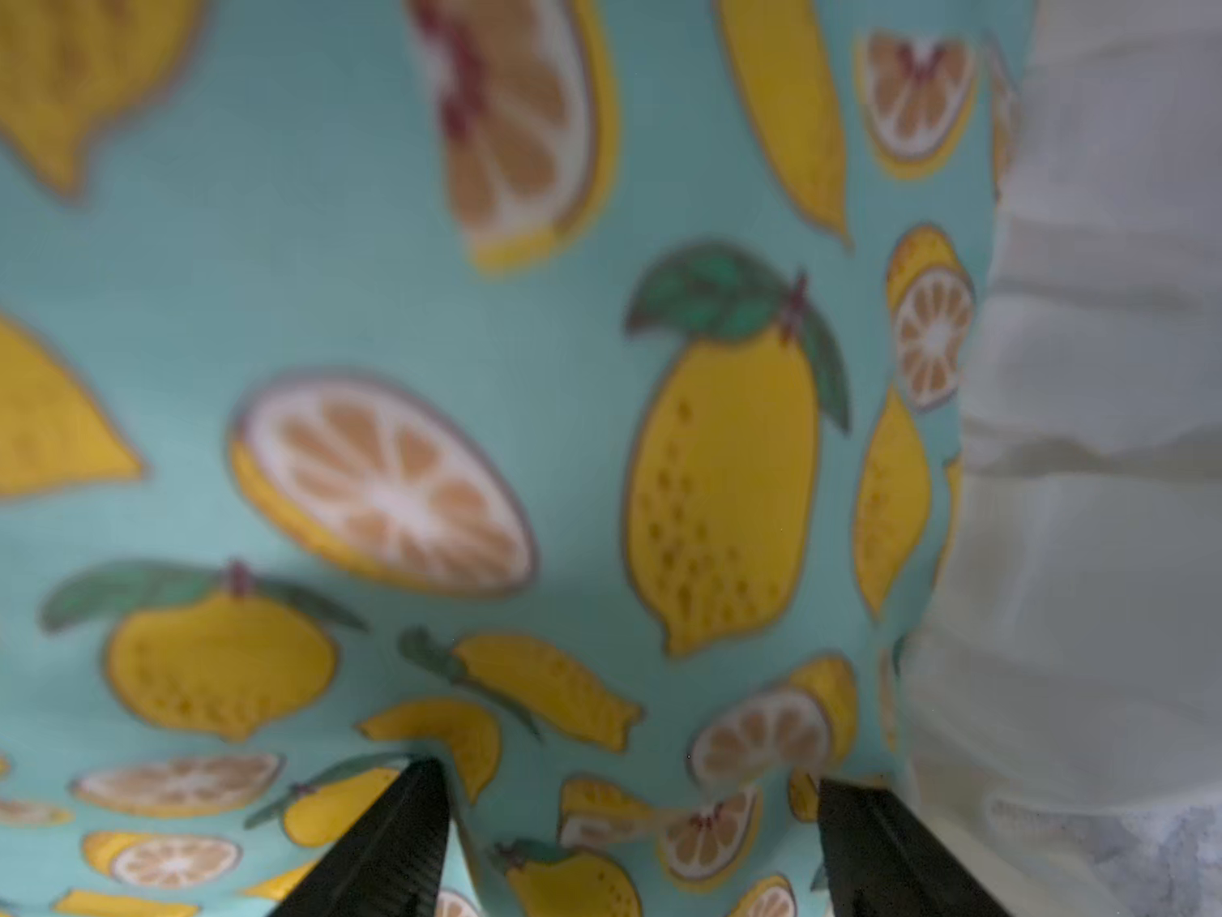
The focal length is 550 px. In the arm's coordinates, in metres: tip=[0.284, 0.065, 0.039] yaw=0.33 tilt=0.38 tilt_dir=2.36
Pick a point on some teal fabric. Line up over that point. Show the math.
Teal fabric: pixel (146, 261)
Where the gripper would land: (615, 794)
Error right in the image: about -0.033 m
Error up in the image: about 0.074 m
Image right, in the arm's axes = (cos(yaw), sin(yaw)) = (cos(0.33), sin(0.33)) = (0.946, 0.324)
Image up, in the arm's axes = (-sin(yaw), cos(yaw)) = (-0.324, 0.946)
Move = error right * image right + error up * image up = -0.033 * (0.946, 0.324) + 0.074 * (-0.324, 0.946) = (-0.055, 0.059) m
New position = tip + move = (0.284, 0.065) + (-0.055, 0.059) = (0.229, 0.124) m
Length of the move = sqrt((-0.055)^2 + 0.059^2) = 0.081 m
Lined up to begin with (within 0.02 m)? 0.081 >= 0.02, so no
